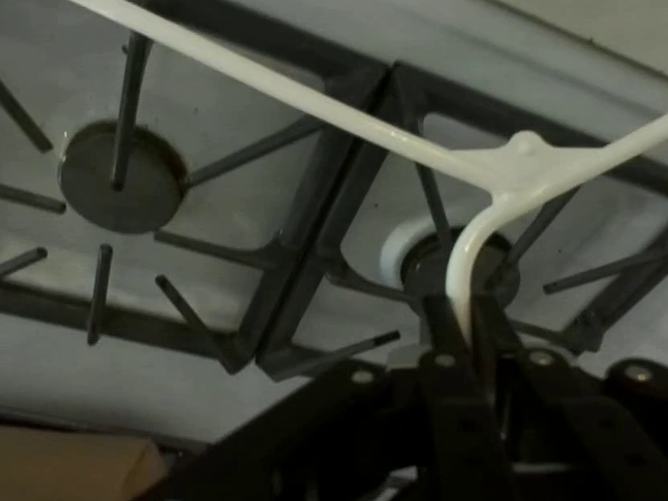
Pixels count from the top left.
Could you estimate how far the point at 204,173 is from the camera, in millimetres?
roughly 307 mm
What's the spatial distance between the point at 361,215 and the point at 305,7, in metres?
roughly 0.15 m
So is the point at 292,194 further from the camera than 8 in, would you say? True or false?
true
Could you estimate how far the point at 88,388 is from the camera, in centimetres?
roughly 49 cm
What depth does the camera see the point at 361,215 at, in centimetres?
roughly 39 cm
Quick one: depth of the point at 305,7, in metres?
roughly 0.27 m
